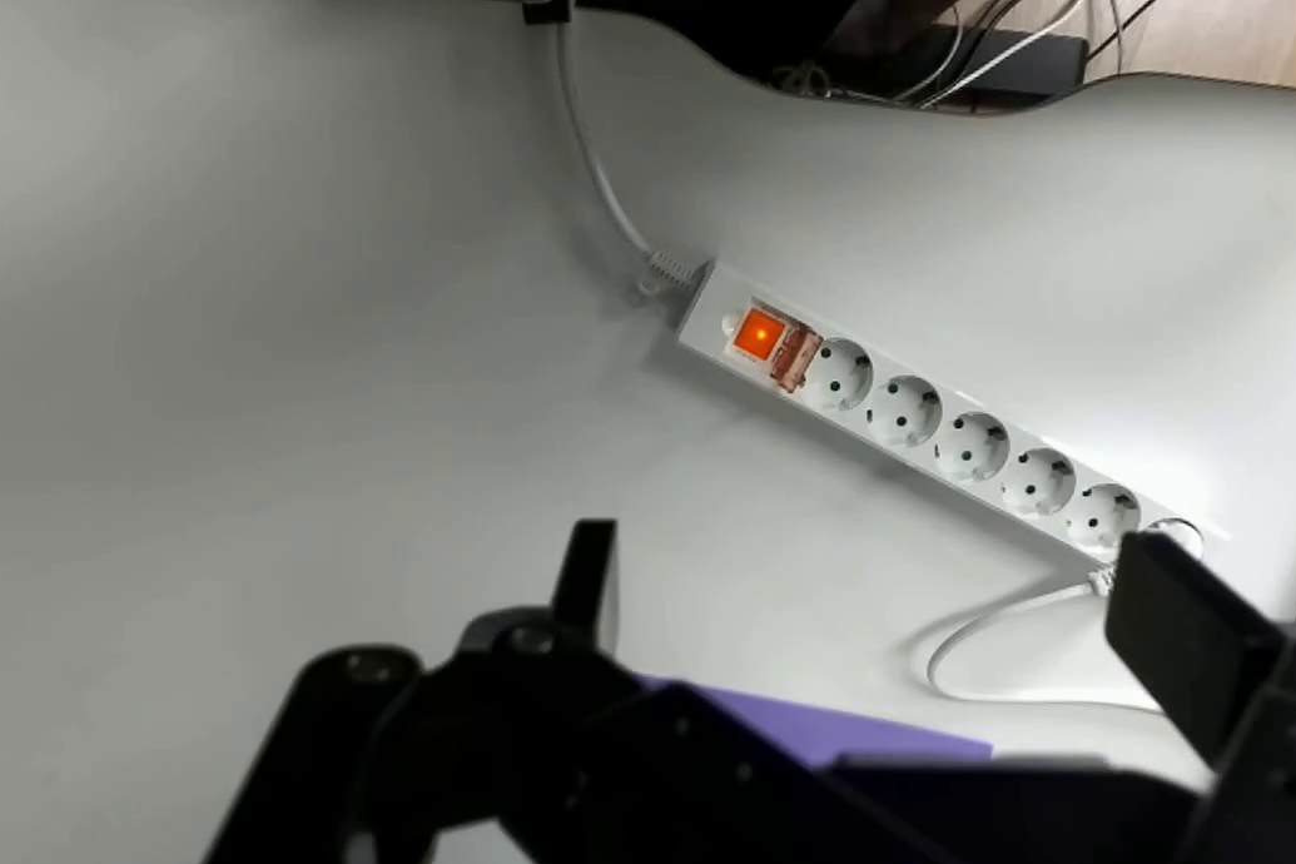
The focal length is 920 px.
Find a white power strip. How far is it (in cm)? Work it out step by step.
Pixel: (789, 352)
Edges: (915, 467), (956, 390)
Span in pixels = √((956 - 915)² + (467 - 390)²) = 87 px
Physical span ≈ 4.7 cm
Distance from the camera = focal length × physical span / span in pixels = 920 × 4.7 / 87 = 49.7 cm
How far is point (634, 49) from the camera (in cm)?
47.0
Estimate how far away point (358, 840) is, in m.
0.083
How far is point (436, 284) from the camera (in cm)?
50.2
